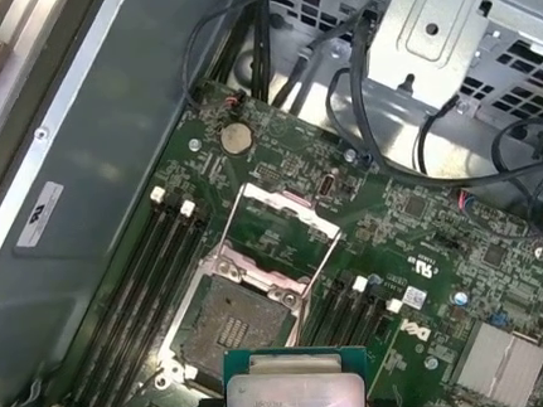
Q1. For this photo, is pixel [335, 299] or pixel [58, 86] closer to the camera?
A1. Pixel [58, 86]

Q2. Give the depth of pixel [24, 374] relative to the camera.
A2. 276 mm

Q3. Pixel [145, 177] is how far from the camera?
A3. 317 mm

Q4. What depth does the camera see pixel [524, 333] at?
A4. 310 mm

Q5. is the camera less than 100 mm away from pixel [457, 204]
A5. No

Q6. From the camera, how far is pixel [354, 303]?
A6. 308 mm

